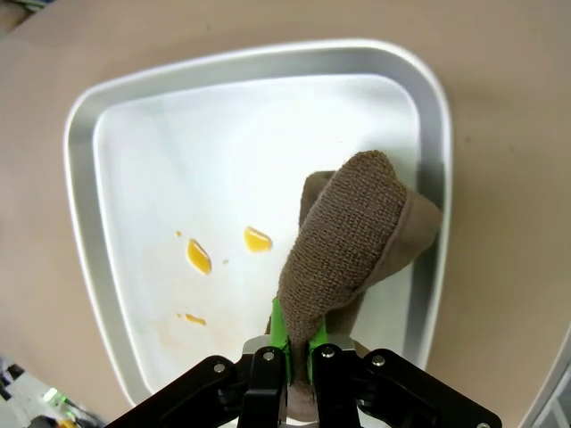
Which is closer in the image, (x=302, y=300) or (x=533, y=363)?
(x=302, y=300)

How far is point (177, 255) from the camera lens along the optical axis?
0.281m

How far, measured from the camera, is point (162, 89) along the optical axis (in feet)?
0.789

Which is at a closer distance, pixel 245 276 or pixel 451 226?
pixel 451 226

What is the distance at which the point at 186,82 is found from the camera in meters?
0.227

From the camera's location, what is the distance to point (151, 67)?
24.5cm

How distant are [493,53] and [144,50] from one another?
0.893 ft

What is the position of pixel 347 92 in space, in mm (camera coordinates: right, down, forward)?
(45, -84, 193)

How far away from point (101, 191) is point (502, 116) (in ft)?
1.134

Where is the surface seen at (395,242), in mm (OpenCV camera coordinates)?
(41, 7, 108)

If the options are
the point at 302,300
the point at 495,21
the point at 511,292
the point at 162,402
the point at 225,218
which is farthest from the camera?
the point at 225,218

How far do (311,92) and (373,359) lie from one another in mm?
169

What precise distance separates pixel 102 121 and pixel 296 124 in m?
0.200

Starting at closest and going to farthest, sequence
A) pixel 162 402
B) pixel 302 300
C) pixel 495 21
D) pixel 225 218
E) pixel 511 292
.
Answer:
pixel 162 402 → pixel 302 300 → pixel 495 21 → pixel 511 292 → pixel 225 218

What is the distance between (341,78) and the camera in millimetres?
190

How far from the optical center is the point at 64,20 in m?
0.272

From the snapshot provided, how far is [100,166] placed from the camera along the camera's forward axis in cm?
29.1

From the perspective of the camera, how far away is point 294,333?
4.49 inches

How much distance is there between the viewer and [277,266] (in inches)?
9.86

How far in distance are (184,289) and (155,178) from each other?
10.4 centimetres

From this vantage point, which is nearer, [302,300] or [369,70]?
[302,300]

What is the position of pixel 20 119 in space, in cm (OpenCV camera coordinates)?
(-38.1, -15.4, 35.6)

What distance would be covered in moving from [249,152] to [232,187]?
0.101 feet
